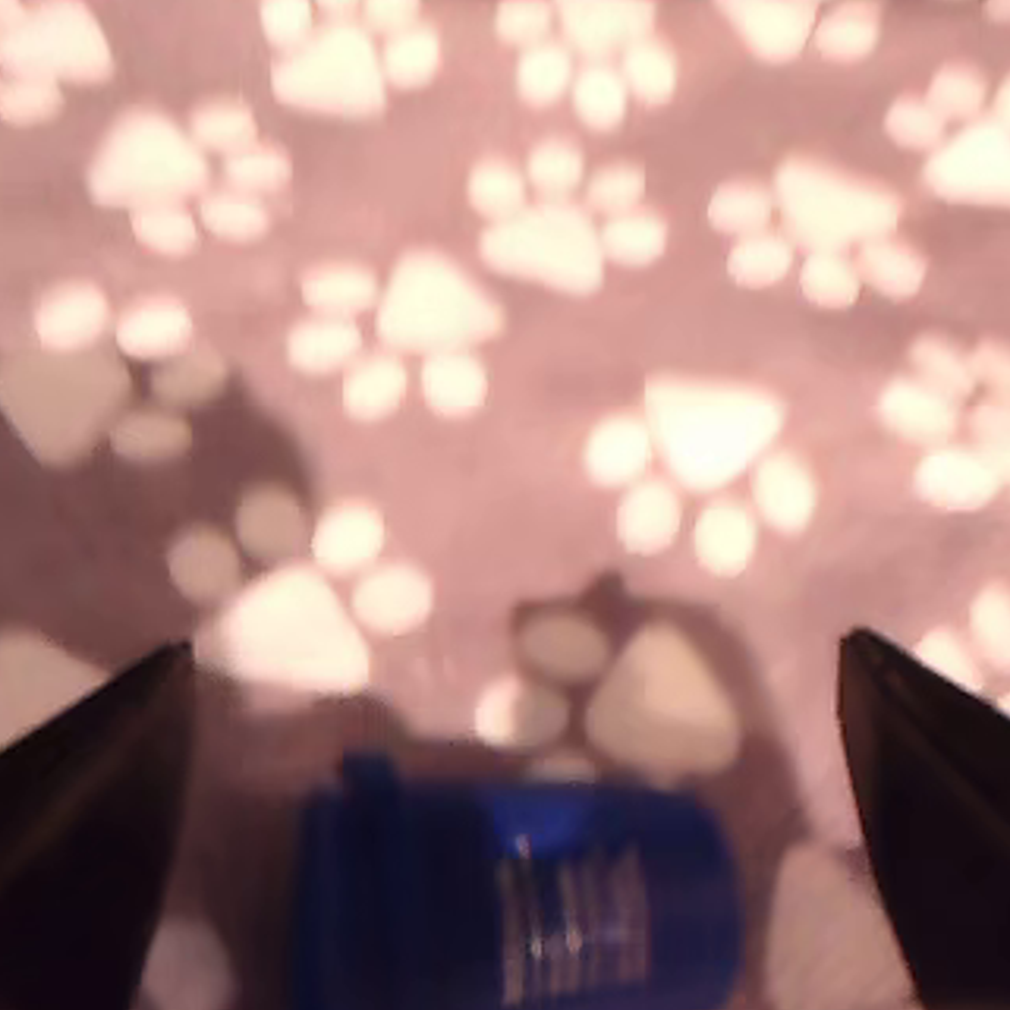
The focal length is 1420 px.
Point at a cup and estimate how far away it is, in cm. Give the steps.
Pixel: (489, 923)
Edge pixels: (297, 932), (740, 932)
Apparent span = 740 - 297 = 443 px
Real span ≈ 4.6 cm
Depth = focal length × real span / apparent span = 1420 × 4.6 / 443 = 14.7 cm
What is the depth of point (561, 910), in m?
0.141
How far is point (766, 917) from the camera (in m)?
0.168
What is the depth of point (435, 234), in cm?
22.8
